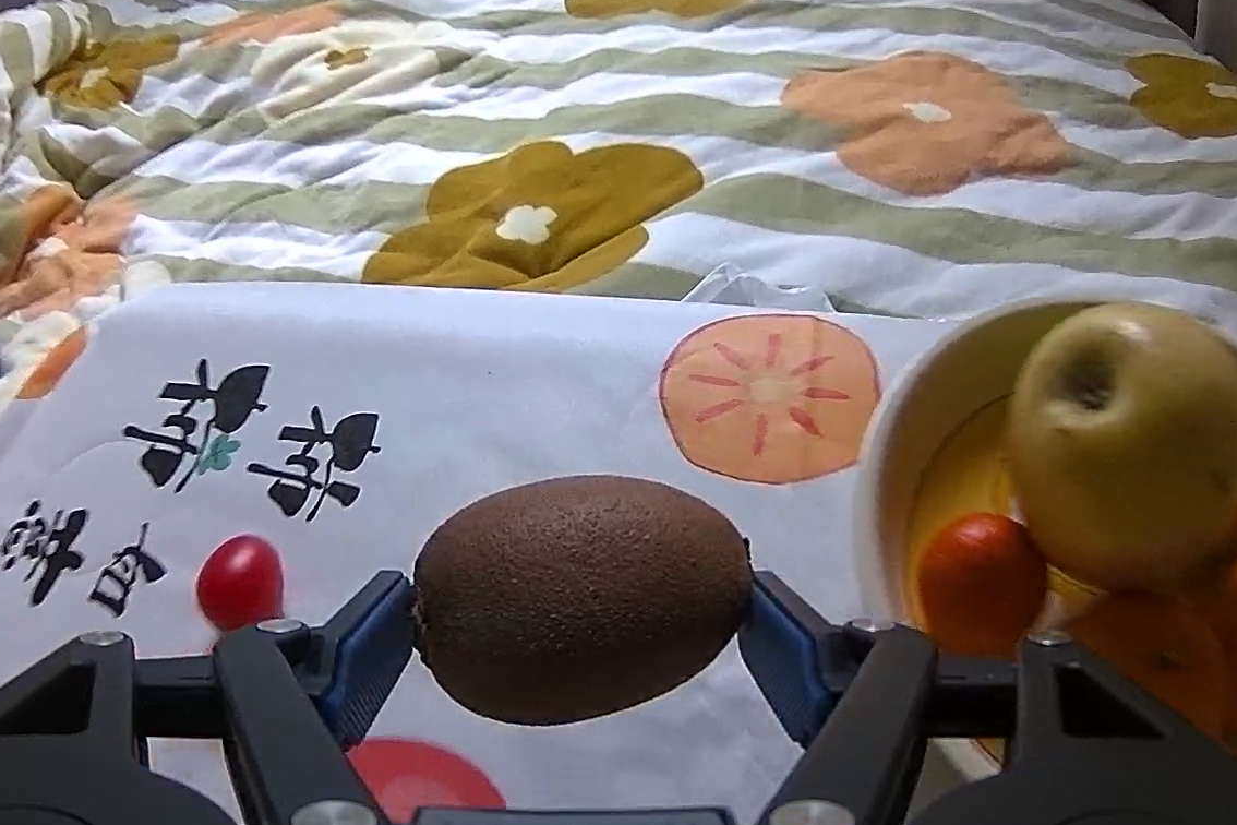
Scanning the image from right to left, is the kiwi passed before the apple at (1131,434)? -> no
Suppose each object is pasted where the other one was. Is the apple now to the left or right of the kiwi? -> left
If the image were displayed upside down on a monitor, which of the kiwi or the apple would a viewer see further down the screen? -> the apple
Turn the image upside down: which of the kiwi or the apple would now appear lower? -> the apple
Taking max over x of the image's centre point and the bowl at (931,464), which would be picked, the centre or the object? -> the object
